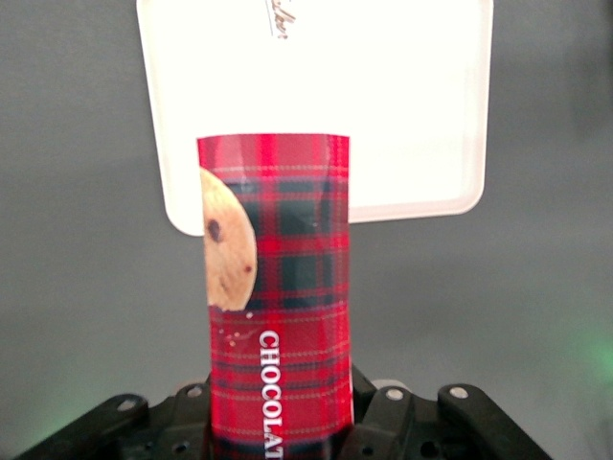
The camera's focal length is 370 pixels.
Range to the spot at column 261, row 436? Report lengths in m. Round it. -> Roughly 0.08 metres.
Is it the case that the tray @ column 421, row 105 is closer to the camera than the red cookie box @ column 278, row 287? (Y/N) -> N
Estimate the camera's range to the spot at column 193, row 378. Report lengths in m. Round it. -> 0.48 metres or so.
Of the spot at column 92, row 266 and the spot at column 555, row 322, which is a longer way from the camera? -> the spot at column 555, row 322
For this image, is the spot at column 422, row 289 less than 0.23 metres away from the camera? (Y/N) -> N
Please verify whether the lens is less than 1 metre from the spot at column 526, row 376. (Y/N) -> Y
